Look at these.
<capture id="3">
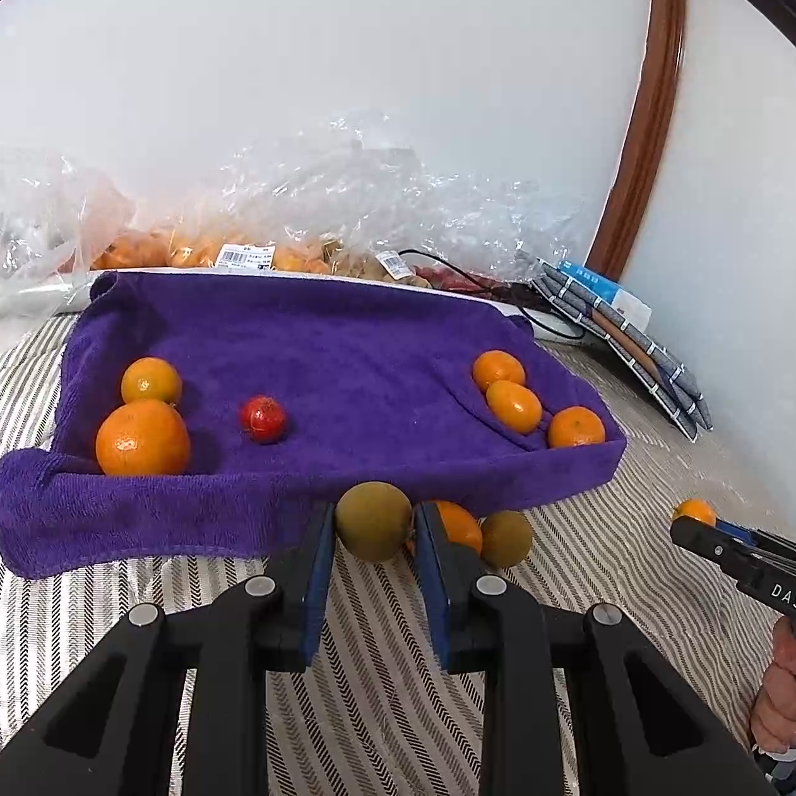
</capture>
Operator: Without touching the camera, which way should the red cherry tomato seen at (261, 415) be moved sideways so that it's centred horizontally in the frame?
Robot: right
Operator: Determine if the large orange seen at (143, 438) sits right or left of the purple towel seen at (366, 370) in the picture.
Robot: left
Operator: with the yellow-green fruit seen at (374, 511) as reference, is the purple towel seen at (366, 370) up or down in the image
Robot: up
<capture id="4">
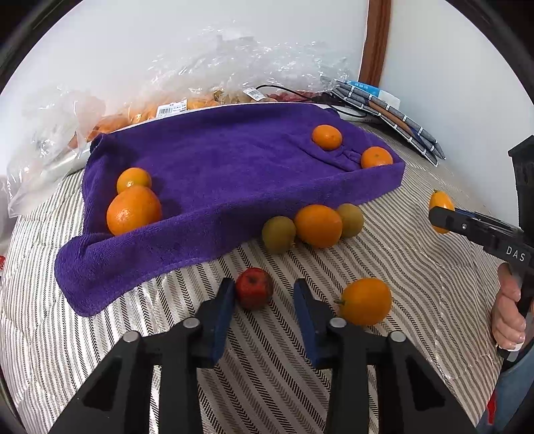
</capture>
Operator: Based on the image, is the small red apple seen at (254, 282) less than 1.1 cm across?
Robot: nope
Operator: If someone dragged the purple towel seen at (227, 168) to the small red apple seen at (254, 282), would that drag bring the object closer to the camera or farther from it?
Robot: closer
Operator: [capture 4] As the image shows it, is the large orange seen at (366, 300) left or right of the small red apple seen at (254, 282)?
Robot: right
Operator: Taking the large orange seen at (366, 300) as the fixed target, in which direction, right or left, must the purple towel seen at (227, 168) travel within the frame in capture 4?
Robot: right
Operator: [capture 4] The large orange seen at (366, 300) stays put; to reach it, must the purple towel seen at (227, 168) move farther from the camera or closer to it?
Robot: closer
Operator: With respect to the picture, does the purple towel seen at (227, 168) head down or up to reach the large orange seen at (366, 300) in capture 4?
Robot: down
